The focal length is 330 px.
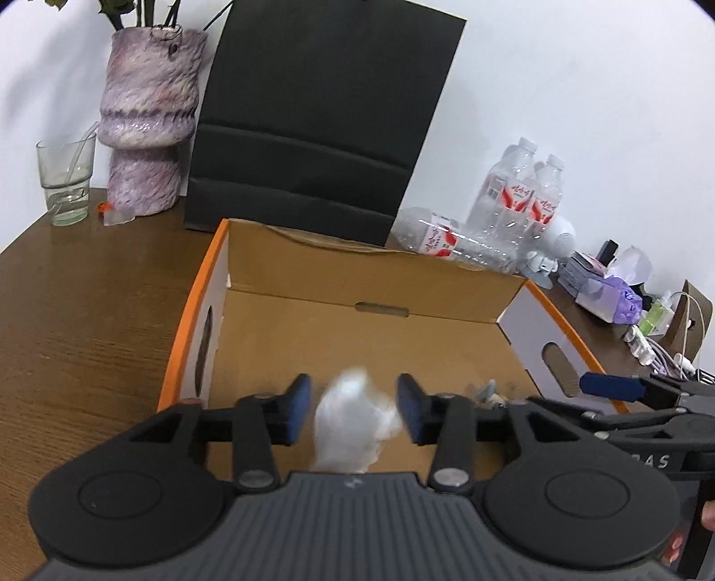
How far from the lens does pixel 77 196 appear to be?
294 mm

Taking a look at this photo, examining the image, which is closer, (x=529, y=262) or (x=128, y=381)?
(x=128, y=381)

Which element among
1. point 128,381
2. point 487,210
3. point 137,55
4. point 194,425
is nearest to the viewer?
point 194,425

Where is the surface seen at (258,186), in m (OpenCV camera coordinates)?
(-0.111, -0.130, 0.358)

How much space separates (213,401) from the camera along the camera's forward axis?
0.203 meters

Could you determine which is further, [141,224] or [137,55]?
[141,224]

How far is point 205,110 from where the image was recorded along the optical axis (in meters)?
0.293

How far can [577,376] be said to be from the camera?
0.871ft

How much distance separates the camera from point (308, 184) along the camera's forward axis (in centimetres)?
36.8

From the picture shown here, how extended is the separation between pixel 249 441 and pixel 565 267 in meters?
0.727

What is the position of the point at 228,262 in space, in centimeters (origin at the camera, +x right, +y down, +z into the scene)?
(-11.2, -3.3, 27.8)

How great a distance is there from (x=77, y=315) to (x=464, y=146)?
0.551 m

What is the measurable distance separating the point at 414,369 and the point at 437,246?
0.234 m

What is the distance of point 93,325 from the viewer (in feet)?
0.693

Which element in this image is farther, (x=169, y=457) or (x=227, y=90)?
(x=227, y=90)

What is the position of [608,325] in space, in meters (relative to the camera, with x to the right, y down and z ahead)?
(0.513, 0.053, 0.531)

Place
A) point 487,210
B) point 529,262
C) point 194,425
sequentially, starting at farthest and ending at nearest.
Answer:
point 529,262 → point 487,210 → point 194,425

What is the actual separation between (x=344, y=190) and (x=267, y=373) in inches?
9.33

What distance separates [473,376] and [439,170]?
34.0cm

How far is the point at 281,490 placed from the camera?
56mm

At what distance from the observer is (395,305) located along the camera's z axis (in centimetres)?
34.3

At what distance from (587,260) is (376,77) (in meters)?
0.543

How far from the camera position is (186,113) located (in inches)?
12.54
